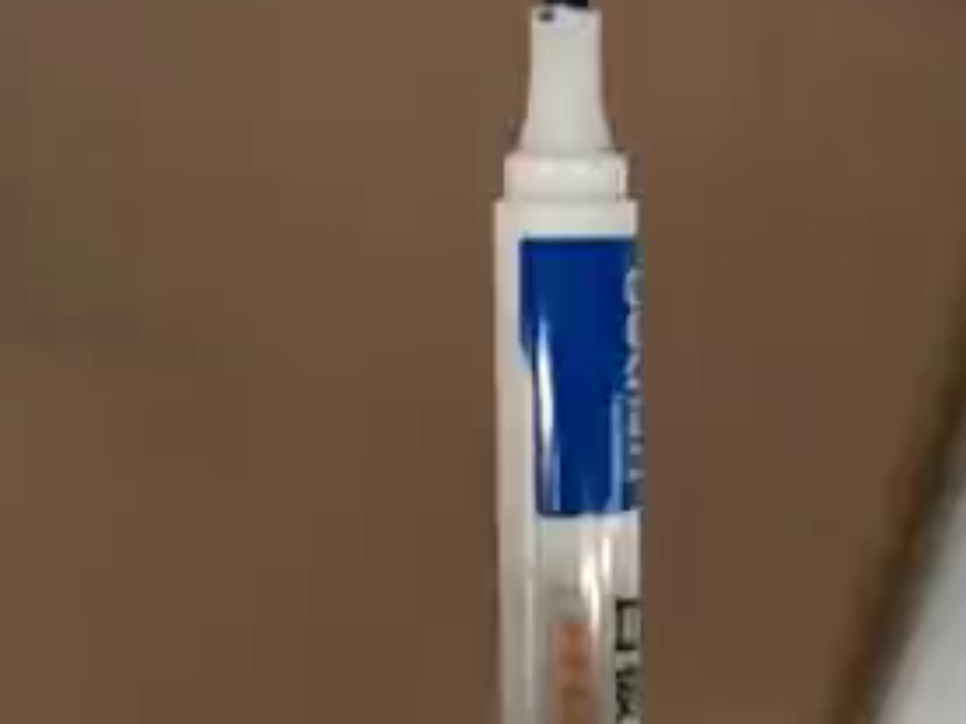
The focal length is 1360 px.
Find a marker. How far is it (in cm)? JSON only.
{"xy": [568, 400], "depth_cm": 13.4}
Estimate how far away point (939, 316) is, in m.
0.318
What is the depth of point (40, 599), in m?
0.350
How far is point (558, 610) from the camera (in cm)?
13.8
